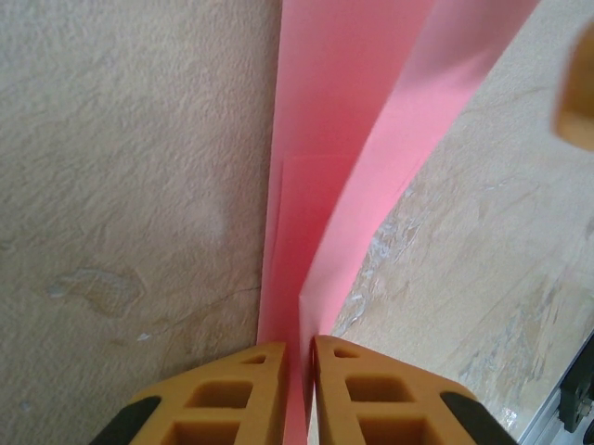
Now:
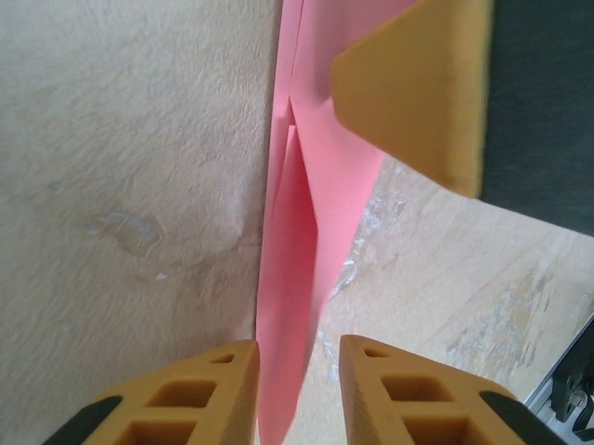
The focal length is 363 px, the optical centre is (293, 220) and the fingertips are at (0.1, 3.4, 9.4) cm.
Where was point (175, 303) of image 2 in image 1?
[162, 364]
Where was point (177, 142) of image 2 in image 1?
[158, 181]
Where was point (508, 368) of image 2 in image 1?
[518, 385]
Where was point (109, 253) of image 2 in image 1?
[79, 317]
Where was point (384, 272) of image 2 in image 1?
[394, 302]
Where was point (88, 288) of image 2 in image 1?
[54, 361]
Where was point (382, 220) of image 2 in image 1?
[392, 248]
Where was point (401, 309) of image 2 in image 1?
[412, 339]
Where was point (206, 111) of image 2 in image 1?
[191, 143]
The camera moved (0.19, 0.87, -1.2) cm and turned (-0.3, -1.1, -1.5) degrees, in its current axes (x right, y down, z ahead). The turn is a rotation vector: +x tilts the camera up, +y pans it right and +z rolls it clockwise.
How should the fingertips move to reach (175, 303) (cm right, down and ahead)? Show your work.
Match in image 1: (162, 364)
Lens distortion: small
Without the rotation = (162, 364) rotated by (0.3, 1.1, 1.5) degrees = (166, 357)
Shift in y = 357 - 303 = 54 px
Pixels from centre = 357 - 220 = 137 px
Depth = (focal length × move down - pixels from centre × move ahead) / shift = (363 × 0.87 - 137 × (-1.2)) / 54 = (315.81 - (-164.4)) / 54 = 480.21 / 54 = 8.9 cm
Right of the camera = (x - centre x) × depth / focal length = (175 - 293) × 8.9 / 363 = -2.9 cm
Down from the camera = (y - centre y) × depth / focal length = (303 - 220) × 8.9 / 363 = 2.0 cm
Offset = (right, down, depth) - fingertips = (-2.9, 2.0, 8.9) - (0.1, 3.4, 9.4) = (-3.0, -1.4, -0.5) cm
Between the fingers? maybe
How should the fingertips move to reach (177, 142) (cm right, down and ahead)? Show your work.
Match in image 1: (158, 181)
Lens distortion: small
Without the rotation = (158, 181) rotated by (0.3, 1.1, 1.5) degrees = (167, 176)
Shift in y = 176 - 142 = 34 px
Pixels from centre = 176 - 220 = -44 px
Depth = (focal length × move down - pixels from centre × move ahead) / shift = (363 × 0.87 - (-44) × (-1.2)) / 34 = (315.81 - 52.8) / 34 = 263.01 / 34 = 7.7 cm
Right of the camera = (x - centre x) × depth / focal length = (177 - 293) × 7.7 / 363 = -2.5 cm
Down from the camera = (y - centre y) × depth / focal length = (142 - 220) × 7.7 / 363 = -1.7 cm
Offset = (right, down, depth) - fingertips = (-2.5, -1.7, 7.7) - (0.1, 3.4, 9.4) = (-2.6, -5.1, -1.7) cm
Between the fingers? no
